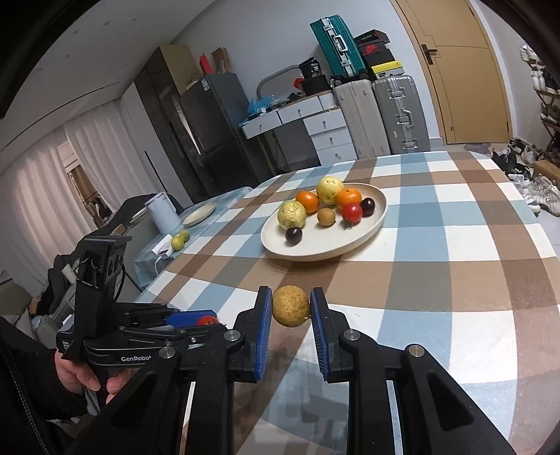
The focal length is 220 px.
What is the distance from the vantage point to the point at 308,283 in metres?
0.254

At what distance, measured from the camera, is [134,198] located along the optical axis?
5.621 feet

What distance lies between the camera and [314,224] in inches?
13.84

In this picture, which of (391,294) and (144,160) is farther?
(144,160)

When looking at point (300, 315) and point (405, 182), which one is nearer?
point (300, 315)

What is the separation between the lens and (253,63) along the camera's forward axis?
1.825 metres

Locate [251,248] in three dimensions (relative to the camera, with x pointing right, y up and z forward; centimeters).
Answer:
(-6.8, -1.1, 37.6)

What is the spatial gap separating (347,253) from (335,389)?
0.170m

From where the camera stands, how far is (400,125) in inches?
53.45

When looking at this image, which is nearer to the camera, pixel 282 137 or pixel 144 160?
pixel 282 137

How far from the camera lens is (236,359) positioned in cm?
6.8

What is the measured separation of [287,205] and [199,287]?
0.202 metres

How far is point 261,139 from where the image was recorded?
2183 mm

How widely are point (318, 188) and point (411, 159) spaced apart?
0.281 metres

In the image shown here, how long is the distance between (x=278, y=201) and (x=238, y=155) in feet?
6.334

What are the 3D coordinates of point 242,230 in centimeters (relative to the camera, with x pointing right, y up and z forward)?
(-10.3, 2.5, 45.7)

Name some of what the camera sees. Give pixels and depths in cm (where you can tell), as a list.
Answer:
- cream plate (364, 229)
- small round tan fruit (291, 305): 12.5 cm

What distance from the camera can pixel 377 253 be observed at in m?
0.246
